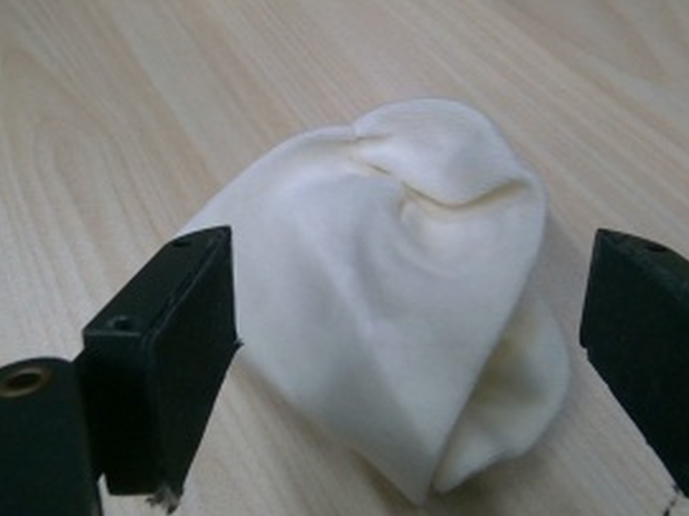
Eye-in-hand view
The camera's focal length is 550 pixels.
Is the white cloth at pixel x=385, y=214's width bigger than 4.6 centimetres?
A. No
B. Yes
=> B
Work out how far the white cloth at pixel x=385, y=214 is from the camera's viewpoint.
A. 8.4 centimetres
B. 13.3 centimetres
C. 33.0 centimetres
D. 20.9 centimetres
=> B
